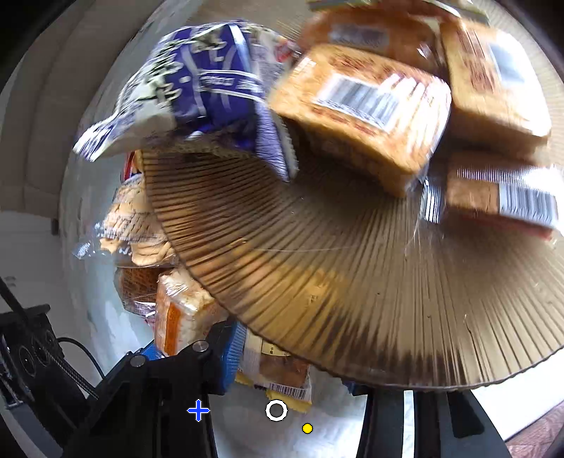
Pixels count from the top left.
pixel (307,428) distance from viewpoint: 12.6 cm
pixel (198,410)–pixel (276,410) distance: 11.6 cm
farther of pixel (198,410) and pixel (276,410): pixel (276,410)
